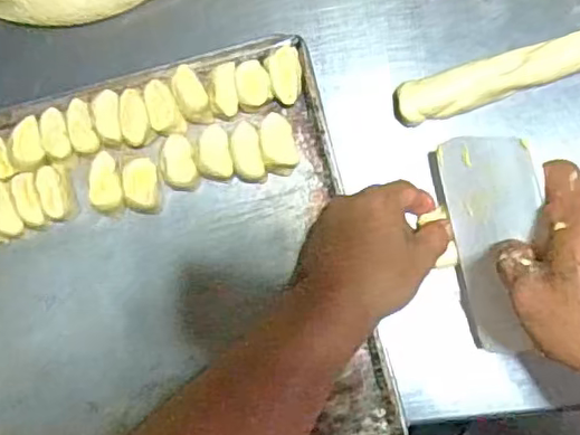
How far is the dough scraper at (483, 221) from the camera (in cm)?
43.9
